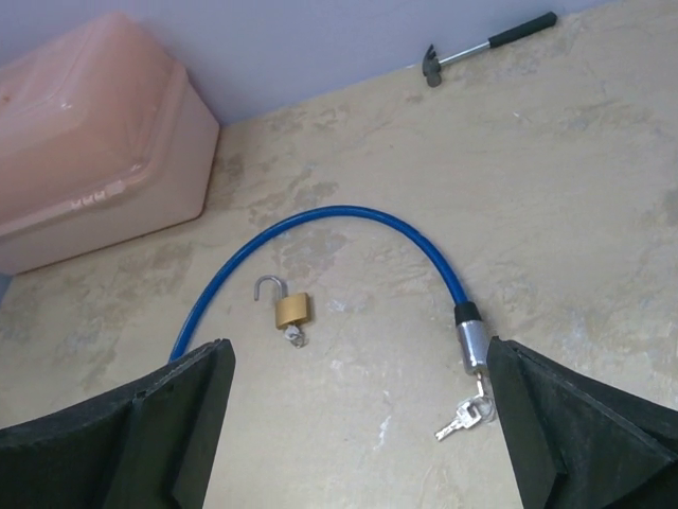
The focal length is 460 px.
Input: Which side of the fingers is the key near (466, 418) on, and how far over?
[A] 82 millimeters to the right [B] 82 millimeters to the left
Output: [A] 82 millimeters to the right
Input: Distance from the jaw tips to the silver lock cylinder near (473, 334) along the approach axis?
[A] 722 millimeters [B] 410 millimeters [C] 232 millimeters [D] 132 millimeters
Output: [D] 132 millimeters
Input: I need to center on the silver lock cylinder near (473, 334). Shift left or right?
[A] right [B] left
Output: [A] right
Input: Approach-axis distance from fingertips to the key near (466, 418), please.
[A] 52 millimeters [B] 78 millimeters
Output: [B] 78 millimeters
